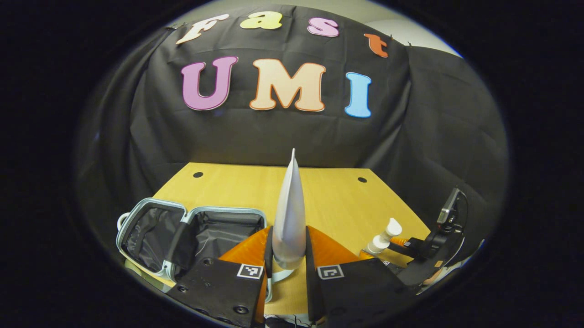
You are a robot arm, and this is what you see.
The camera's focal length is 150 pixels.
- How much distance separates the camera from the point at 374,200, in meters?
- About 0.556 m.
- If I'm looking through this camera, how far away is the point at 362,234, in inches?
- About 15.3 in.
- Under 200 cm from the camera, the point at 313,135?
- Yes.
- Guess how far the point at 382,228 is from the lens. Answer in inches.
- About 15.9 in.
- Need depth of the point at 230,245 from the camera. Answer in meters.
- About 0.314 m.
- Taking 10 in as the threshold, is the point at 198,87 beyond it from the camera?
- Yes.
